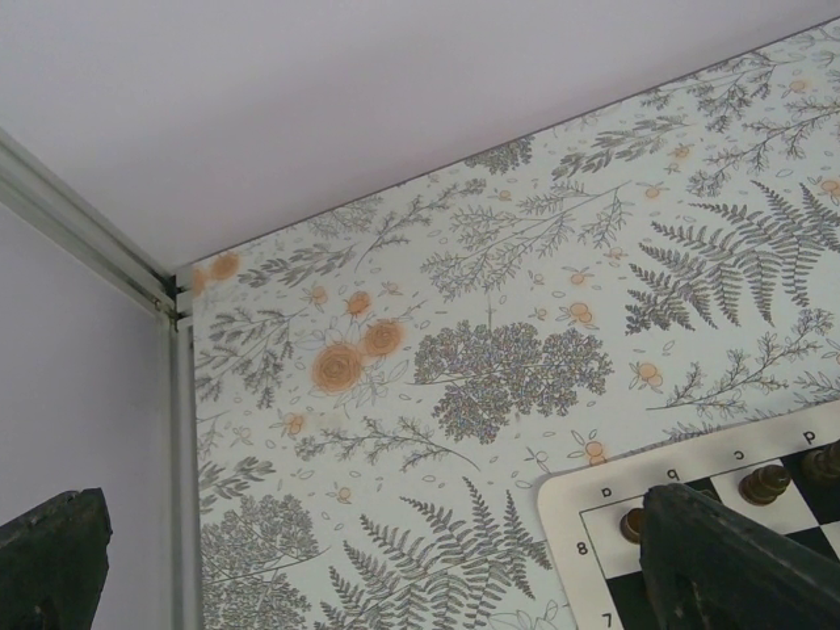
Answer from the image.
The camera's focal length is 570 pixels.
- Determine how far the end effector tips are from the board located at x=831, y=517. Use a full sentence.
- The gap between the jaw tips and the board is about 0.319 m.
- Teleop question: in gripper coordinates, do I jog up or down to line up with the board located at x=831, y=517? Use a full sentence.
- In the gripper's frame, pointing straight at the board located at x=831, y=517 requires the gripper to move down.
